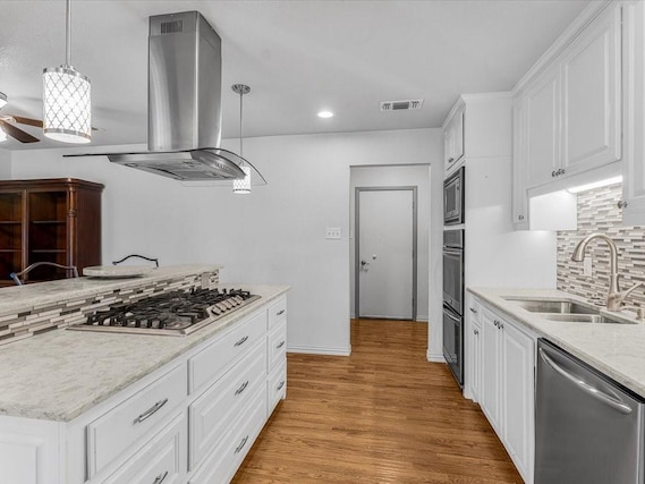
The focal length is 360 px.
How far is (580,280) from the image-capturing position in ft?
7.95

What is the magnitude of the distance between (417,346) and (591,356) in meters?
3.10

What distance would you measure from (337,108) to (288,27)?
1.28 m

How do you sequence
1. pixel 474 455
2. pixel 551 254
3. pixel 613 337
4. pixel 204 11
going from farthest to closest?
pixel 551 254 > pixel 474 455 > pixel 204 11 > pixel 613 337

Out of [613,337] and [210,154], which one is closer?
[613,337]

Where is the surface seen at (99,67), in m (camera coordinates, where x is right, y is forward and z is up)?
(-1.55, 2.46, 1.21)

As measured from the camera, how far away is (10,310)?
1300 mm

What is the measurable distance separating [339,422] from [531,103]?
2.58 meters

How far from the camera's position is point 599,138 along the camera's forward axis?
5.75ft

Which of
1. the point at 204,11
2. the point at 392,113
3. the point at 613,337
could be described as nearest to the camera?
the point at 613,337

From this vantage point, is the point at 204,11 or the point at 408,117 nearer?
the point at 204,11

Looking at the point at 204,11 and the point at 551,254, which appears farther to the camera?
the point at 551,254

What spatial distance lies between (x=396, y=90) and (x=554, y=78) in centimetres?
107

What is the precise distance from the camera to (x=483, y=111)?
2.88 meters

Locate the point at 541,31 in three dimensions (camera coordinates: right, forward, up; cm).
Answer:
(122, 202, 118)

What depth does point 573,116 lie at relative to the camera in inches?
78.2

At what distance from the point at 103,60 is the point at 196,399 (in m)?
2.27

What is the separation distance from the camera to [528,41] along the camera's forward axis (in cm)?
213

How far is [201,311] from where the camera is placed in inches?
69.4

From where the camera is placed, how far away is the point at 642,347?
4.42 ft

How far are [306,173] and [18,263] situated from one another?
377 cm

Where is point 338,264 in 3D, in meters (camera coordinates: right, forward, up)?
(0.17, 3.97, -0.25)

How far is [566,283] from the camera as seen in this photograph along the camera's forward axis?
264cm
